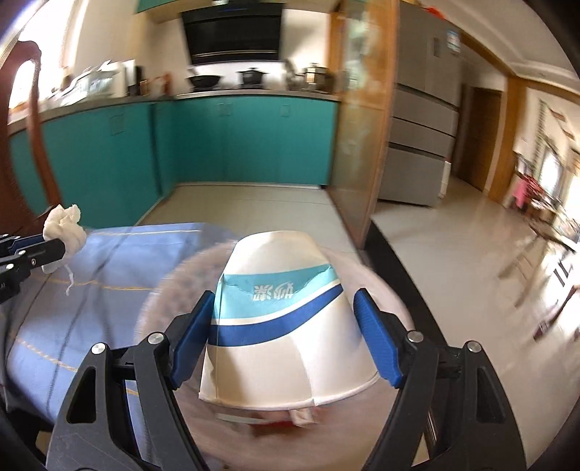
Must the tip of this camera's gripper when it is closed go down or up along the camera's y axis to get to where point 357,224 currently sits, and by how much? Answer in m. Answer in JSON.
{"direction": "up", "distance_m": 0.092}

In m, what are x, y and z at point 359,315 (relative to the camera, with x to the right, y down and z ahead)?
(0.036, 0.040, 0.101)

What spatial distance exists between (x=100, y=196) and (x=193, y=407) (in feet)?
3.442

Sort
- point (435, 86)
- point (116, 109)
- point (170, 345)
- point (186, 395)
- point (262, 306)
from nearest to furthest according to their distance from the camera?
point (170, 345), point (262, 306), point (186, 395), point (116, 109), point (435, 86)

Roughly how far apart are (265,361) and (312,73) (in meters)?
2.101

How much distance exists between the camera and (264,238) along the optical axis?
4.22 inches

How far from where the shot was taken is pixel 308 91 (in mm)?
1527

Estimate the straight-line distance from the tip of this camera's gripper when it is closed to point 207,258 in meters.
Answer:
0.170

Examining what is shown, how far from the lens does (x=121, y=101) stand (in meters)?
0.736

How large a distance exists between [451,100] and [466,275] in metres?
1.396

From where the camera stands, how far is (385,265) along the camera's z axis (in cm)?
104.1

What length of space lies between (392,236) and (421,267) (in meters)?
0.303

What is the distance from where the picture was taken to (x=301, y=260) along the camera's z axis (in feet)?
0.351

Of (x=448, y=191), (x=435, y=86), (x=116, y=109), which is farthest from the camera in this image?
(x=448, y=191)

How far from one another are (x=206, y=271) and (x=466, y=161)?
15.735 feet

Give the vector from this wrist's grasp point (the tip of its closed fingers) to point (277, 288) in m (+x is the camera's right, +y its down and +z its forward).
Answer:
(-0.006, -0.011, -0.026)

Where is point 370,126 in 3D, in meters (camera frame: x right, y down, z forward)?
(0.417, -0.544, 0.975)

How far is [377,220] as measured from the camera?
1463 mm

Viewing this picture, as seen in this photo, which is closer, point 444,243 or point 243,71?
point 444,243

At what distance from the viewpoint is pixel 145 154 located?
1.119 m

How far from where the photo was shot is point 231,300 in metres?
0.101

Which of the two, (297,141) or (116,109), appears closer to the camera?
(116,109)

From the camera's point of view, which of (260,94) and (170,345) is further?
(260,94)

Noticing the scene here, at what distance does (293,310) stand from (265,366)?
0.096 ft

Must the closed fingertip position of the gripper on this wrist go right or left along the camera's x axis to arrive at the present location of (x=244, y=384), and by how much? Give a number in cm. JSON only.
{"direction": "left", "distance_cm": 1.9}

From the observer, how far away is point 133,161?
3.298 ft

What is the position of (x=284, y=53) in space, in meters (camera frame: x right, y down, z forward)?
(-0.025, -1.703, 1.581)
